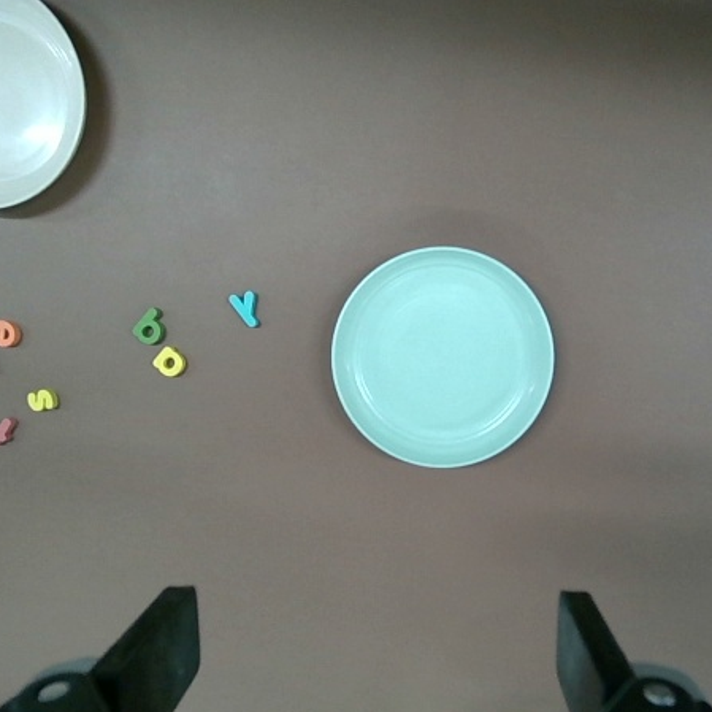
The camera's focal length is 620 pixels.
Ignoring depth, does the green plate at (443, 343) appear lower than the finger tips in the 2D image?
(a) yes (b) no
b
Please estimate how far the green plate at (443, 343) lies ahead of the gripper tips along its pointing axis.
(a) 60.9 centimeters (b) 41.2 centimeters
b
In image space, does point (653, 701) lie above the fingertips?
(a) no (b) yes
a
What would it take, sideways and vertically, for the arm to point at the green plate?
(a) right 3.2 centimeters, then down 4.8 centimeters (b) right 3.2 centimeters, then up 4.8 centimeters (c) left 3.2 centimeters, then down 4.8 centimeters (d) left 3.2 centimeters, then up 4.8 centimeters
b
